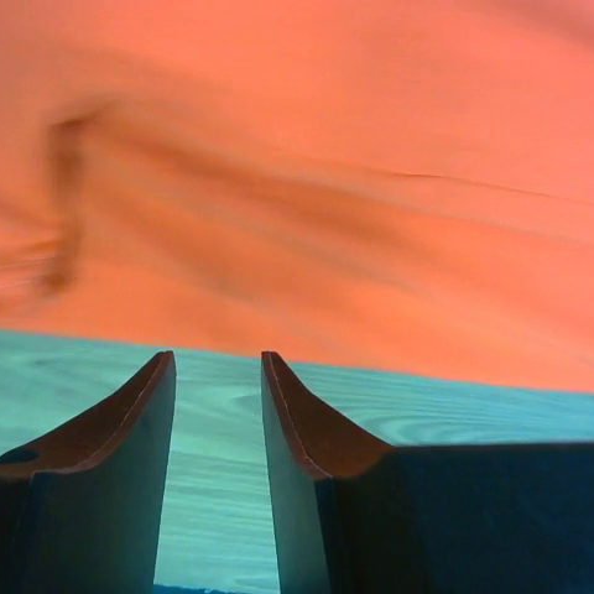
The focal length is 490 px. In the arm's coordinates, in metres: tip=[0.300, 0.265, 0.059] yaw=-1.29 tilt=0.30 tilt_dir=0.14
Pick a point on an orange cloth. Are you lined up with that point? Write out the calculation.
Orange cloth: at (383, 185)
Spot straight below the gripper: (214, 289)
Gap right in the picture ~ 0.058 m
Gap up in the picture ~ 0.040 m
Picture right, in the arm's axes = (cos(yaw), sin(yaw)) = (cos(-1.29), sin(-1.29)) = (0.277, -0.961)
Picture up, in the arm's axes = (-sin(yaw), cos(yaw)) = (0.961, 0.277)
Move = gap right * picture right + gap up * picture up = 0.058 * (0.277, -0.961) + 0.040 * (0.961, 0.277) = (0.055, -0.045) m
New position = tip + move = (0.300, 0.265) + (0.055, -0.045) = (0.355, 0.220) m
Distance to move = sqrt(0.055**2 + (-0.045)**2) = 0.071 m
Lined up (within 0.02 m)? 0.071 >= 0.02, so no
